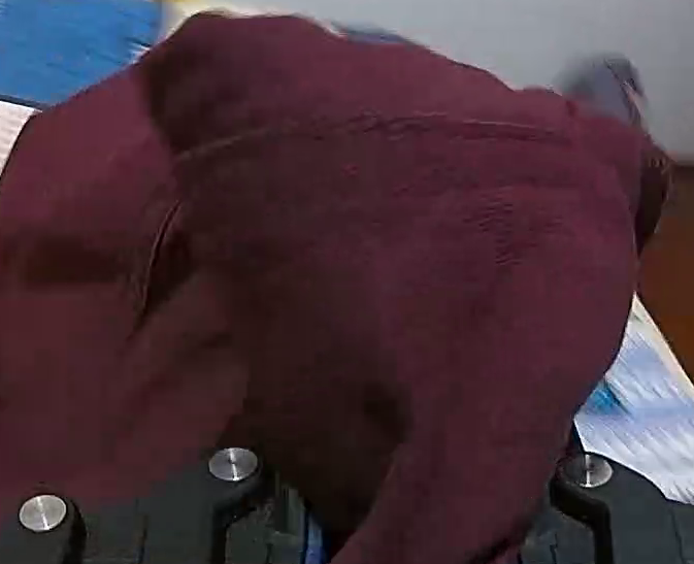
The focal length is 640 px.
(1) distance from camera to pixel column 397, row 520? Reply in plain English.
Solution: Pixel column 397, row 520 sits about 77 millimeters away.
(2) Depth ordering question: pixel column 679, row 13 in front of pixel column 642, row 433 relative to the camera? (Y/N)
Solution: N
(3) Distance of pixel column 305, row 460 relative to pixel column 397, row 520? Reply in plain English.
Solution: 20 millimeters
